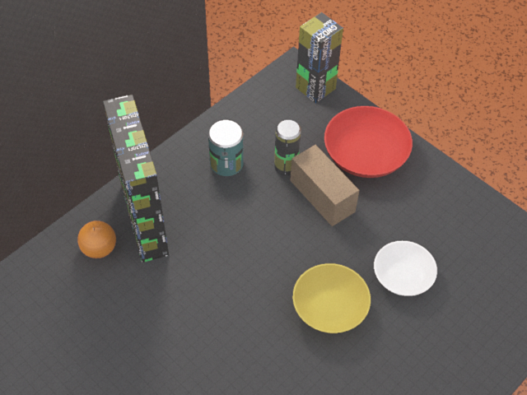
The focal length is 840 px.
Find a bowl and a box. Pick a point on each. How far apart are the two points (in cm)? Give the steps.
Bowl: at (368, 141), depth ~ 189.7 cm
Box: at (137, 177), depth ~ 149.1 cm
Difference across the image ~ 47.0 cm
Depth difference = 189.7 - 149.1 = 40.6 cm
Total distance = sqrt(difference across the image**2 + depth difference**2) = sqrt(47.0**2 + 40.6**2) = 62.1 cm
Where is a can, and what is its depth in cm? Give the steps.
Position in the image: (286, 146)
Opposite edges: (275, 146), (299, 148)
Span in pixels = sqrt((299 - 275)**2 + (148 - 146)**2) = 24 px
Physical span ~ 5.0 cm
Depth = focal length * physical span / span in pixels = 840 * 5.0 / 24 = 175.0 cm
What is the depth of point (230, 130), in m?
1.77
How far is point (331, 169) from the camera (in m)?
1.75
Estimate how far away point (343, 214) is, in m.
1.76
